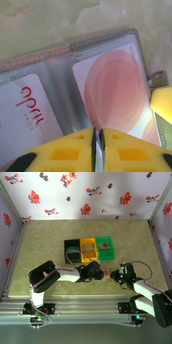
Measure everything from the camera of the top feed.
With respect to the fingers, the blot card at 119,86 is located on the right.
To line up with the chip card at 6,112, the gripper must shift left.
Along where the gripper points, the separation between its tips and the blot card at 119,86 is 0.02 meters.
